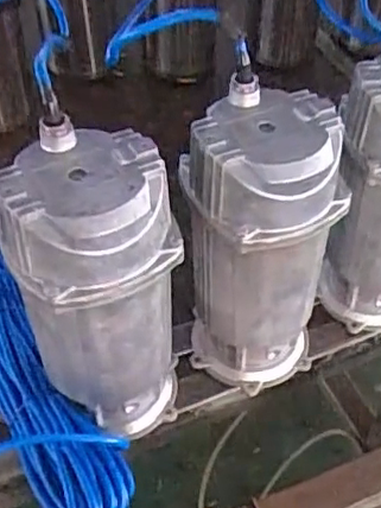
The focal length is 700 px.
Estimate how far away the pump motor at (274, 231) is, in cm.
65.8
